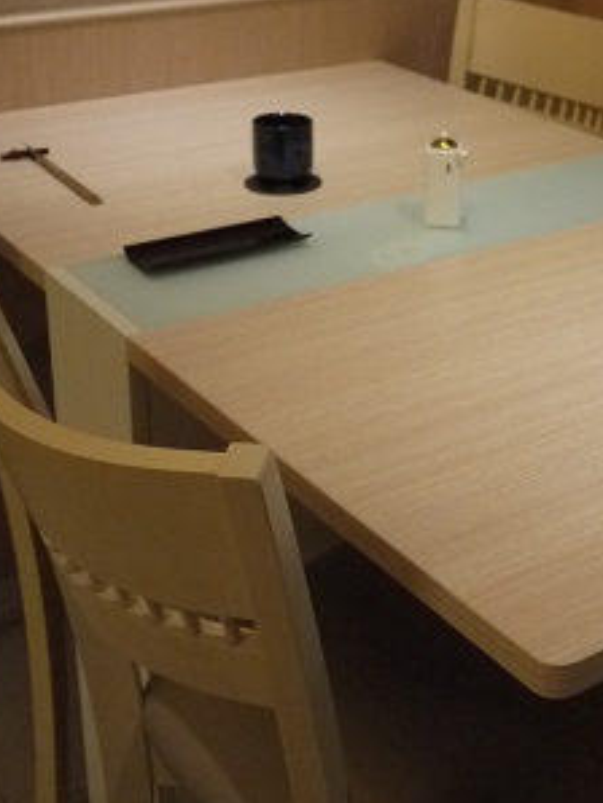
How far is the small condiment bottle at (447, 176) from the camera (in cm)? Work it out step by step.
Endpoints: (446, 133), (442, 230)
Physical size: about 10.7 cm
Size in pixels = sqrt((446 - 442)^2 + (230 - 133)^2) = 97 px
Focal length: about 1400 px
Distance from the camera = focal length * physical size / size in pixels = 1400 * 10.7 / 97 = 154.4 cm
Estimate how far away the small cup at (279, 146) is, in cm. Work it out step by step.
Endpoints: (282, 112), (282, 188)
Physical size: about 9.2 cm
Size in pixels = 188 - 112 = 76 px
Distance from the camera = focal length * physical size / size in pixels = 1400 * 9.2 / 76 = 169.5 cm
